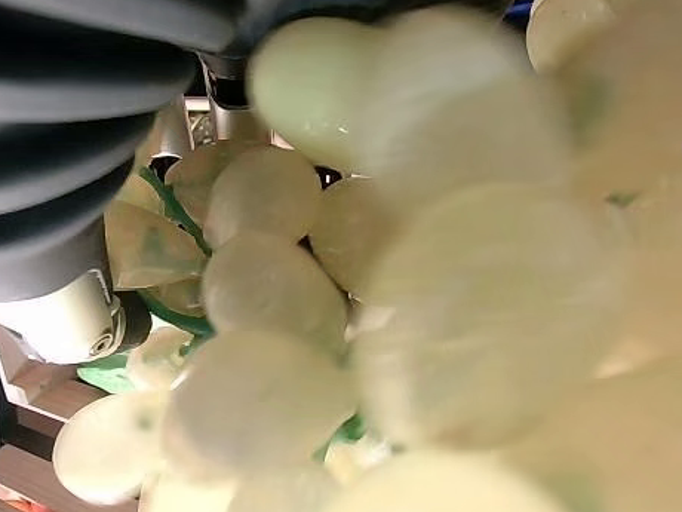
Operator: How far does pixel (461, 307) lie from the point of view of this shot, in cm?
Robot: 6.1 centimetres
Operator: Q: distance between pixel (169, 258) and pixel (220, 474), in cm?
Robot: 4.3 centimetres
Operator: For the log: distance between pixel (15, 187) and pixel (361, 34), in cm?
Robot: 4.8 centimetres
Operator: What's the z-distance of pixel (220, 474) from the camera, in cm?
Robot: 6.8 centimetres
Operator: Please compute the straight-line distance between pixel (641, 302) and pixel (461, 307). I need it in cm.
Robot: 2.0 centimetres
